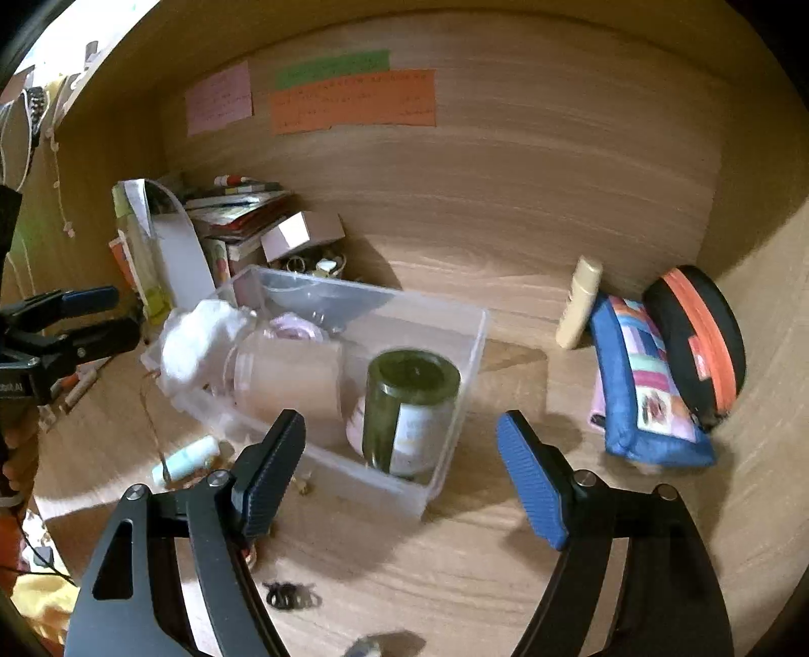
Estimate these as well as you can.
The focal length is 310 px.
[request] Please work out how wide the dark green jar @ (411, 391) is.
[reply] 3.8 centimeters
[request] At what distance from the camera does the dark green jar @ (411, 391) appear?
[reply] 12.3 centimeters
